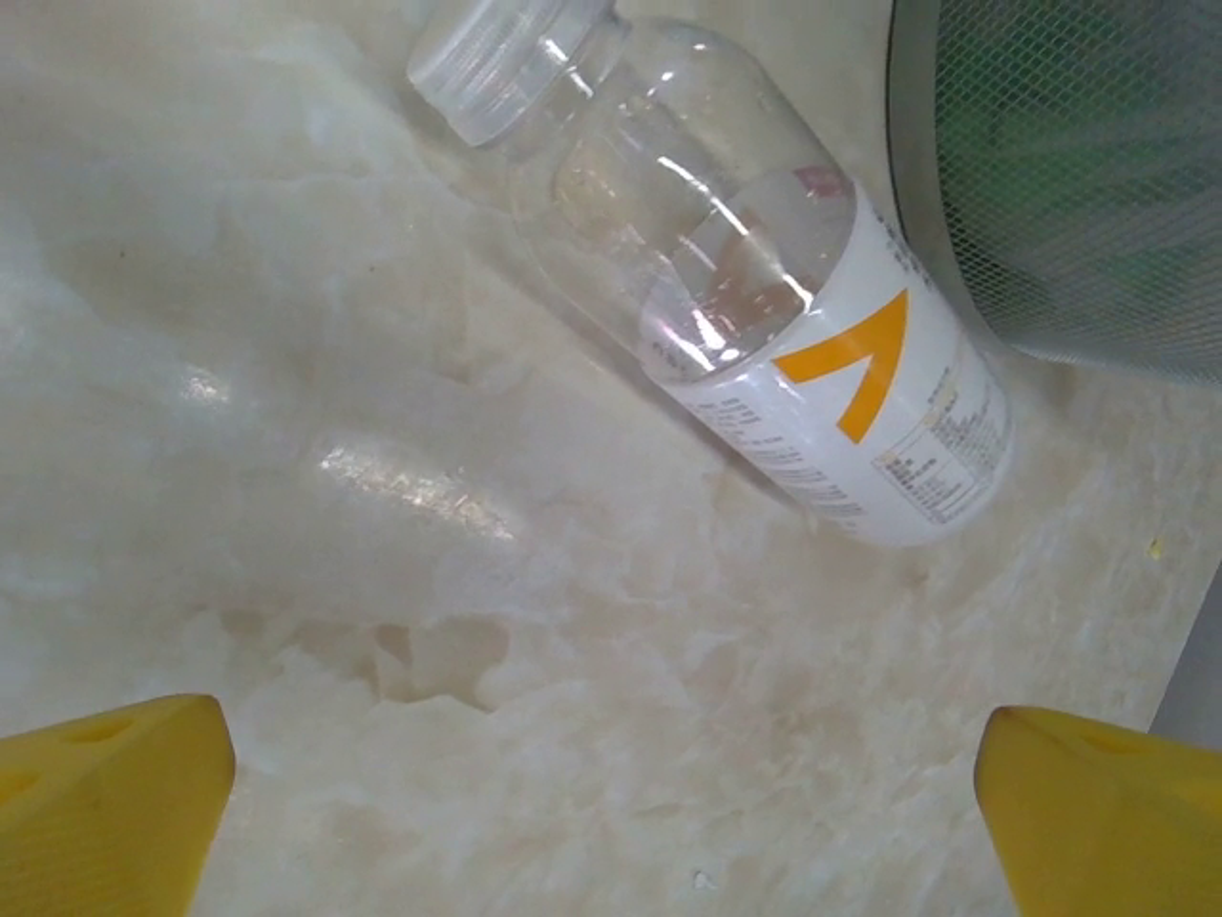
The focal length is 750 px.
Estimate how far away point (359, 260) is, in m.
0.167
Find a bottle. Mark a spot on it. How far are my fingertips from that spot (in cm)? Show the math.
Where the fingertips would meet: pixel (604, 739), depth ≈ 9.4 cm
Bottle: pixel (680, 201), depth ≈ 15.7 cm
Forward = object depth - fingertip depth = 15.7 - 9.4 = 6.3 cm
Right of the fingertips ≈ 1.6 cm
Down from the fingertips ≈ -8.9 cm
Straight-line distance = sqrt(forward^2 + right^2 + down^2) = sqrt(6.3^2 + 1.6^2 + (-8.9)^2) = 11.0 cm
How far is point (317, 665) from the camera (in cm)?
18.2
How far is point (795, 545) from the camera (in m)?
0.273
